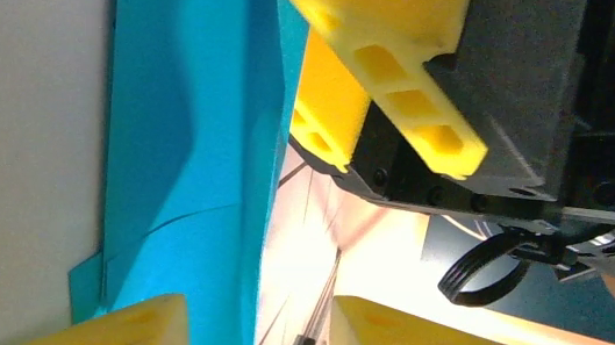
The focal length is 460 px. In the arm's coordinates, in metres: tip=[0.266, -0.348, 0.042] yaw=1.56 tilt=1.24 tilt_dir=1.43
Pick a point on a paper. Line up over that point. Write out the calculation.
Paper: at (195, 101)
Where the gripper would land: (138, 282)
Offset right in the picture: about 0.023 m
Offset up in the picture: about 0.034 m
Picture right, in the arm's axes = (cos(yaw), sin(yaw)) = (cos(1.56), sin(1.56)) = (0.011, 1.000)
Picture up, in the arm's axes = (-sin(yaw), cos(yaw)) = (-1.000, 0.011)
Move = offset right * picture right + offset up * picture up = 0.023 * (0.011, 1.000) + 0.034 * (-1.000, 0.011) = (-0.034, 0.023) m
Goal = tip + move = (0.266, -0.348) + (-0.034, 0.023) = (0.232, -0.325) m
Distance to move = sqrt((-0.034)^2 + 0.023^2) = 0.041 m
Lined up already (within 0.02 m)? 0.041 >= 0.02, so no
